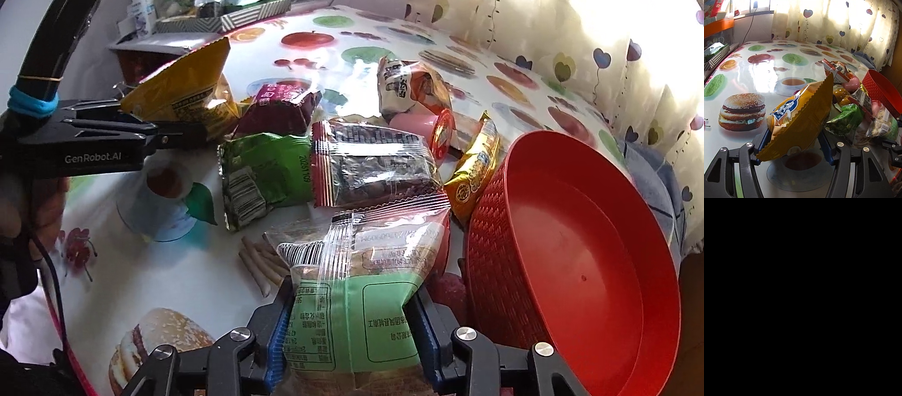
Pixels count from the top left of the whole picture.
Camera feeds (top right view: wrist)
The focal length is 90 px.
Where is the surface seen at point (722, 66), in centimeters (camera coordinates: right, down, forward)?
(-27.3, -11.9, 21.9)

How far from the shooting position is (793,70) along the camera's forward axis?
0.812ft

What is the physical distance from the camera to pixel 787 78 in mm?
219

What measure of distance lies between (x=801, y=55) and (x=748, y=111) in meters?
0.284

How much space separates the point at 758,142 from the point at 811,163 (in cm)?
8.0

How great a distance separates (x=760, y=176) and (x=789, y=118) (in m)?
0.092

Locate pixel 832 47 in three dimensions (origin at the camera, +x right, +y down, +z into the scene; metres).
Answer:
(0.207, -0.346, 0.542)

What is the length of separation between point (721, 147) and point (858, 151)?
0.586 feet

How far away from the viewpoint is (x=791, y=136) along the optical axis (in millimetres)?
70

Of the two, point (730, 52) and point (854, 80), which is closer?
point (854, 80)

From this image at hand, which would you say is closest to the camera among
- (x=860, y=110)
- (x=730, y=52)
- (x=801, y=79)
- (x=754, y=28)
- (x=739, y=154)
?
(x=739, y=154)

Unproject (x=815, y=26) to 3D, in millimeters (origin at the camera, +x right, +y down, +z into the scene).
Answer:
(92, -471, 473)

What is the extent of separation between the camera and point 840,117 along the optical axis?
13.2 cm

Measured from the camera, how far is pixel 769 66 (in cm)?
24.4

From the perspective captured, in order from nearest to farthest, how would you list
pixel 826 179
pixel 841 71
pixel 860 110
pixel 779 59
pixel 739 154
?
pixel 739 154
pixel 826 179
pixel 860 110
pixel 841 71
pixel 779 59

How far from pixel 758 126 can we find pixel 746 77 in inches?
5.55

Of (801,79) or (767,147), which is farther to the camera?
(801,79)

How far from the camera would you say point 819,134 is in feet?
0.324

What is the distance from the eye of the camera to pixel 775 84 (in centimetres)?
19.8

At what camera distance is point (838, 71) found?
0.197 m

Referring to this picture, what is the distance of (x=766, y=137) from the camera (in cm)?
8.2

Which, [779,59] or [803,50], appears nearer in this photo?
[779,59]
